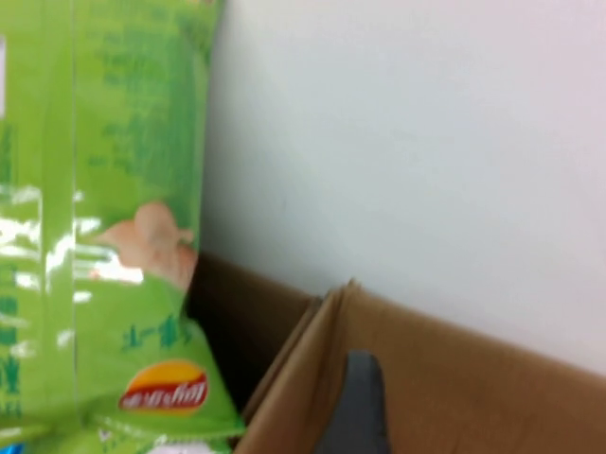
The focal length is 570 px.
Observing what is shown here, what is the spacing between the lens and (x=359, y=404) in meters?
0.092

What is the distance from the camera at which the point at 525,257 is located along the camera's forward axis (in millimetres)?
278

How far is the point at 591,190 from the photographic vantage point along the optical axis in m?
0.245

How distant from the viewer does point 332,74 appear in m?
0.319

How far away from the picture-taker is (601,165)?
0.239 m

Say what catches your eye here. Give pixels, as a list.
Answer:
- box wall (454, 388)
- green bag (95, 235)

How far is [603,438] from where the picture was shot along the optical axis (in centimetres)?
27.1

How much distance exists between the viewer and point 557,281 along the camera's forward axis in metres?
0.272

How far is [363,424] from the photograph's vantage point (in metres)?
0.087
